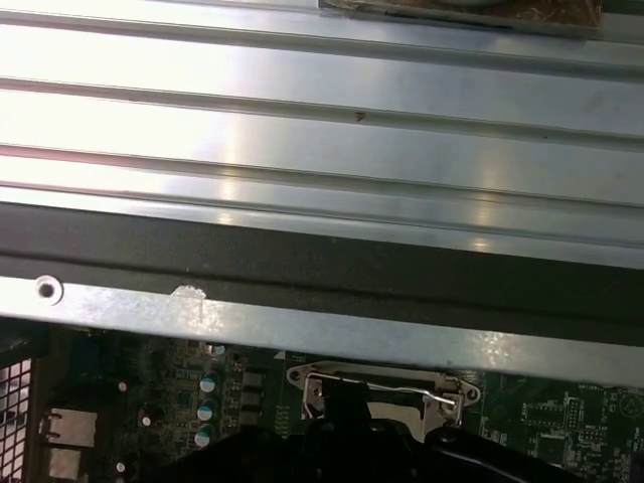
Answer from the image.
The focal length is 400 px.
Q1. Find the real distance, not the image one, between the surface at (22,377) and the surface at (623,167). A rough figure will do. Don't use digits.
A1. Thirteen inches.

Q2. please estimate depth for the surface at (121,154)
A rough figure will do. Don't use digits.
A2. Nine inches.

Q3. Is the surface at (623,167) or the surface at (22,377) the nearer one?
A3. The surface at (22,377).

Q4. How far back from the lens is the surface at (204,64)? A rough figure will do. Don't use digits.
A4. Nine inches.

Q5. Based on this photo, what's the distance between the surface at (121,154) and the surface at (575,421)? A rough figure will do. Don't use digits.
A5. Twelve inches.

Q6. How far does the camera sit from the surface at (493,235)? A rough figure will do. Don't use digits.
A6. Nine inches.

